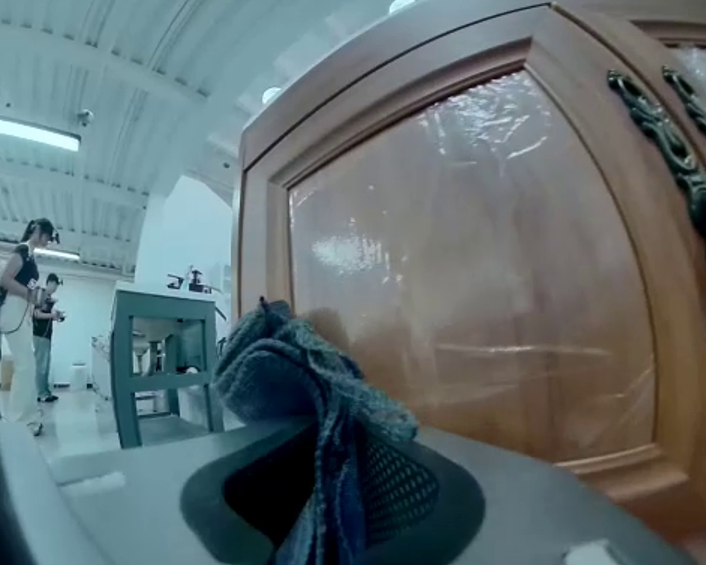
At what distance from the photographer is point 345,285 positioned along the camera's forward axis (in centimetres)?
12.7

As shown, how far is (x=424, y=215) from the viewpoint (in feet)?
0.351

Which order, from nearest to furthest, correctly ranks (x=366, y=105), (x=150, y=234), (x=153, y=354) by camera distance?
(x=366, y=105), (x=153, y=354), (x=150, y=234)

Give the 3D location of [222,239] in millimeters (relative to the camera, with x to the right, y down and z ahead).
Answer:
(-2381, -836, 3780)

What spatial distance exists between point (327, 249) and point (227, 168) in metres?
7.482

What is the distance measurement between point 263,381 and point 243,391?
1.4cm

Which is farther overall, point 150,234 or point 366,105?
point 150,234

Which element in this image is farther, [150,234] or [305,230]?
[150,234]

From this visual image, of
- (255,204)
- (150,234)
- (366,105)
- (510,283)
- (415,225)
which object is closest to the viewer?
(510,283)

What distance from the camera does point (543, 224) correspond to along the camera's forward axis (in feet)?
0.251

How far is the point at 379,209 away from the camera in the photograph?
0.122 meters

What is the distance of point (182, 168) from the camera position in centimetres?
216.2

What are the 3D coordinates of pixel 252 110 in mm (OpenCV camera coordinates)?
(-2335, -4208, 4497)

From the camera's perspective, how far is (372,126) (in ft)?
0.422

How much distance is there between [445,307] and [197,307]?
0.965 meters

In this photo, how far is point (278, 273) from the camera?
0.157 m

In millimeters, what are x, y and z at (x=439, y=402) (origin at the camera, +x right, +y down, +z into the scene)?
(39, 52, 89)

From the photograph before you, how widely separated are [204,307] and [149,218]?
2883mm

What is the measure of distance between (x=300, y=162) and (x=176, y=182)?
330.4 centimetres

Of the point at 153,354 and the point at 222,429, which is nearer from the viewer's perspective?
the point at 222,429

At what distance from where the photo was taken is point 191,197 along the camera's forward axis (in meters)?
3.397

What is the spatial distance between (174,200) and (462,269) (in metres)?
4.339

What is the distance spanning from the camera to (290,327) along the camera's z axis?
0.100 m
